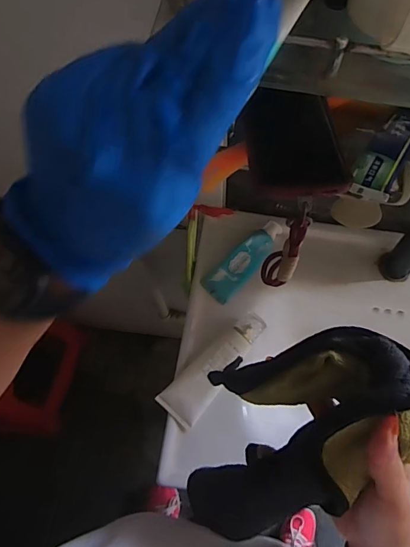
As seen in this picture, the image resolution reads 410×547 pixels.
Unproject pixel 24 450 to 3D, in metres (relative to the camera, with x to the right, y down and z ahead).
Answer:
(-0.499, 0.492, 1.212)

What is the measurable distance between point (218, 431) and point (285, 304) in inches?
7.93

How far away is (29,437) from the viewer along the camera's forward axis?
1225mm

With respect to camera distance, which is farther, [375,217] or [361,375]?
[375,217]

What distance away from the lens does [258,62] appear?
0.502ft

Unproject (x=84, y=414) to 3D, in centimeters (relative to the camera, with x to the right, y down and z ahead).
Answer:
(-36.3, 42.8, 131.2)

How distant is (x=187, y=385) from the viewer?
21.84 inches

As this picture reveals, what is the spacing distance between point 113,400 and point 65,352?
0.215 meters

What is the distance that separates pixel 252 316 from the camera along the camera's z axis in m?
0.574

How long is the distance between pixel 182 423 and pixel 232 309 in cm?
16.9

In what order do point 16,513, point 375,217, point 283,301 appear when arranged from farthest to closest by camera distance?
1. point 16,513
2. point 283,301
3. point 375,217

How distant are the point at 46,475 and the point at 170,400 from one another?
887 mm

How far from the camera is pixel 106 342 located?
134.9cm

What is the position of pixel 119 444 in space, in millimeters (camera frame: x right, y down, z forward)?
(-262, 531, 1334)

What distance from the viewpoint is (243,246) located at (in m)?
0.618

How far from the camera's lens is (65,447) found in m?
1.273

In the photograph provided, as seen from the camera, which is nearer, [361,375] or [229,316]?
[361,375]

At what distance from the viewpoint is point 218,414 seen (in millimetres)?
565

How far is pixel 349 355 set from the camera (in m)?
0.284

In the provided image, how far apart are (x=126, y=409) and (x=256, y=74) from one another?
1.335 meters

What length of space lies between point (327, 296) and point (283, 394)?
0.364 meters

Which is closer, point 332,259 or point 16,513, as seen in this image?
point 332,259

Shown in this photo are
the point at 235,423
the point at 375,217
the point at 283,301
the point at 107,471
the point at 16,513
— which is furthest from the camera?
the point at 107,471
